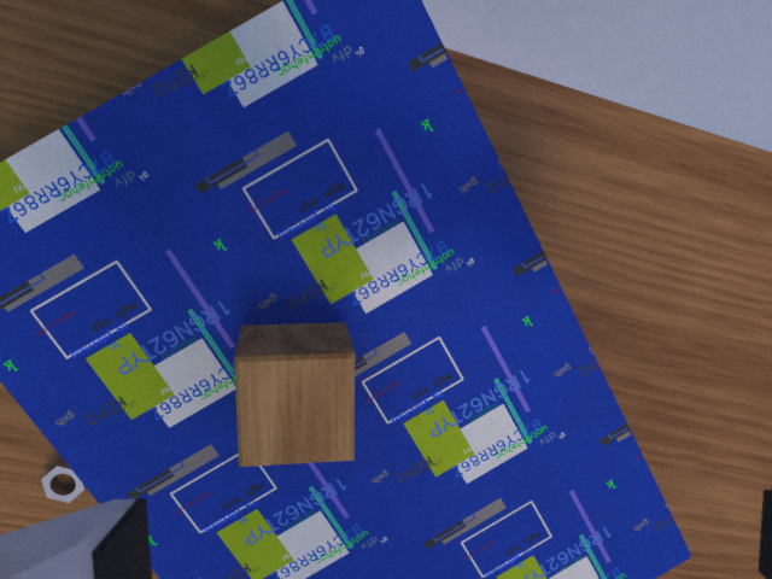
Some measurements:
right of the claw: the book? (Y/N) Answer: N
Find: distance between gripper tips and the nut. Give it in cm. Answer: 17.4 cm, roughly.
How do I get my jaws over to the point at column 375, row 164? Need all three directions. Give it in cm. Answer: Shift 1.6 cm to the left, 7.1 cm up and 9.1 cm forward.
